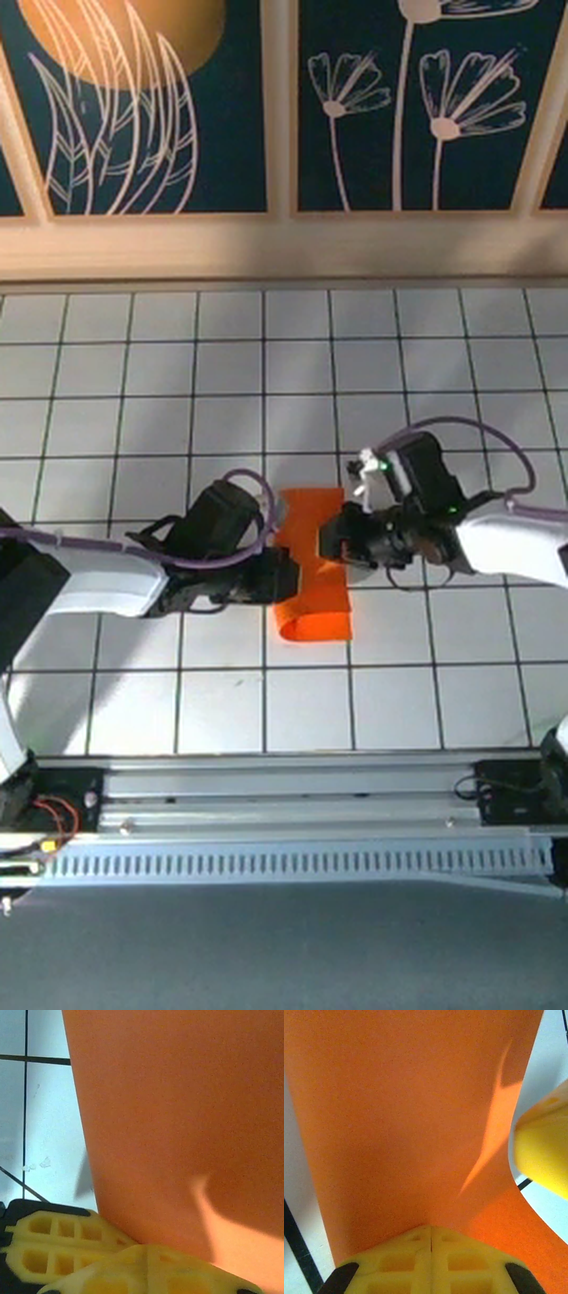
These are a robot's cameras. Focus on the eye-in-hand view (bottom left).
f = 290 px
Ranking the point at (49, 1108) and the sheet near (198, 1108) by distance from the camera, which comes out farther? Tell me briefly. It would be the point at (49, 1108).
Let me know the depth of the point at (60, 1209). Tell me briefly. Estimated at 0.141 m.
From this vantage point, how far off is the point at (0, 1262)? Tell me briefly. Looks like 0.109 m.
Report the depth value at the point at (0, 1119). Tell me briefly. 0.254 m from the camera.
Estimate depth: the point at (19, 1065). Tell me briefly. Estimated at 0.217 m.
